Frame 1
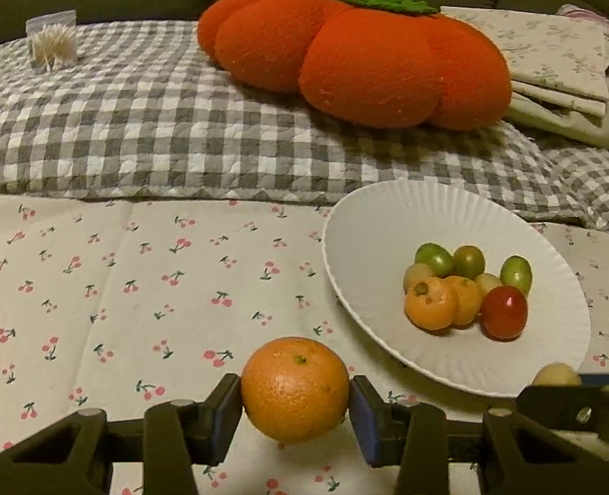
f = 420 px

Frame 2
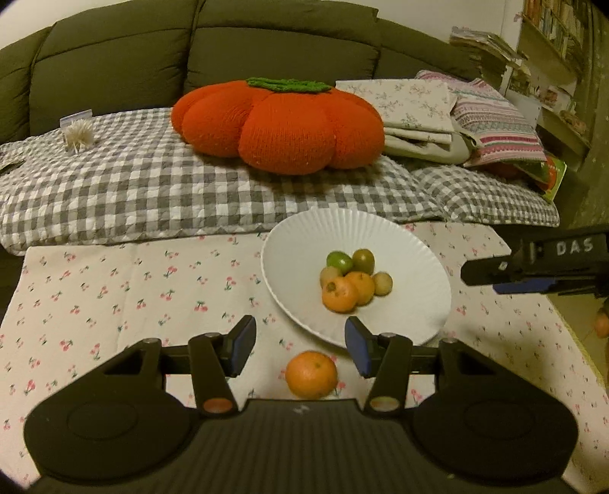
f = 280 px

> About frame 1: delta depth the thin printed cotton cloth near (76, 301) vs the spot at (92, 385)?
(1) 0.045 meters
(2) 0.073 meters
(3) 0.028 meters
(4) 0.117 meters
1
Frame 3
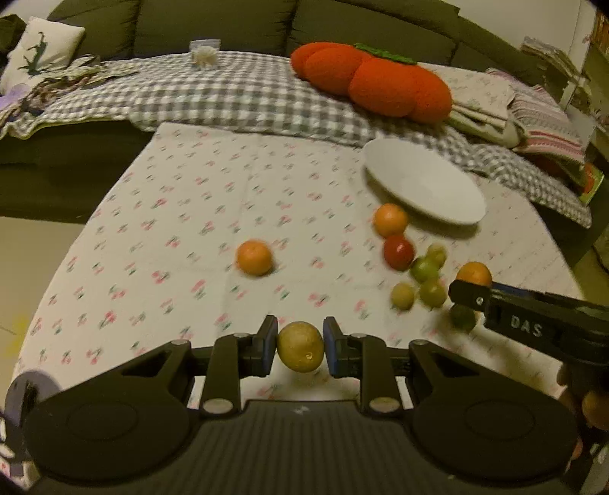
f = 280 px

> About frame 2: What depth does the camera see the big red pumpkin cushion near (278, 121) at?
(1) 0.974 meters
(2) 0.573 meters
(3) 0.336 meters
3
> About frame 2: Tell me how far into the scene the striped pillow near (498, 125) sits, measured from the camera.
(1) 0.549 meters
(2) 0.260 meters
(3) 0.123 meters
1
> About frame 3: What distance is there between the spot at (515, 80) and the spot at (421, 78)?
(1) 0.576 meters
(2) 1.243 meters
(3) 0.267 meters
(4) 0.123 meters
1
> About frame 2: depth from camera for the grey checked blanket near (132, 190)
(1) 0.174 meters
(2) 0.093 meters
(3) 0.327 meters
3
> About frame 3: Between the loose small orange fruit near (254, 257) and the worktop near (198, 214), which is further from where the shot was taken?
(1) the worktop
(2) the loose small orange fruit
1
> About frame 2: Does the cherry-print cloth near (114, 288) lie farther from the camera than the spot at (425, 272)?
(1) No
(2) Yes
1
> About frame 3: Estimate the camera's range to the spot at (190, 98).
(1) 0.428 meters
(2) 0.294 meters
1
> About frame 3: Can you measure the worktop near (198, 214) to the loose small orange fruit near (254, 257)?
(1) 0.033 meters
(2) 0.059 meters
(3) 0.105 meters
3
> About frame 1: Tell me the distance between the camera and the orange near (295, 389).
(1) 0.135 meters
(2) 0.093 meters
1
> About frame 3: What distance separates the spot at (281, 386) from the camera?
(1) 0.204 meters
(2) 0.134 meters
1
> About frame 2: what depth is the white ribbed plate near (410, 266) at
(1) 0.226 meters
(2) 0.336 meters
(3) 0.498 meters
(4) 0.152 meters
2
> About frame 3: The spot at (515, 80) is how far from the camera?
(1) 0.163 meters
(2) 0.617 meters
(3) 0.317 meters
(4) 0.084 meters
2
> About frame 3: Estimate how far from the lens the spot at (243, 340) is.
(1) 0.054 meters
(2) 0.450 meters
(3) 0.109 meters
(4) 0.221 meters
3
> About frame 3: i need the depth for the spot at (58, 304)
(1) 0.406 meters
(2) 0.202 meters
2
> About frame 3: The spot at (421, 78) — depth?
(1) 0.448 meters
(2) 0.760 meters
1
